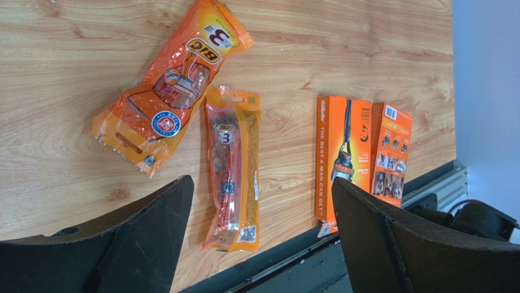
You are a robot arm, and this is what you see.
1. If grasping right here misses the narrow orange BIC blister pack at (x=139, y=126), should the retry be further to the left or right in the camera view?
left
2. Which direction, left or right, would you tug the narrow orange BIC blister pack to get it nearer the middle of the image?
right
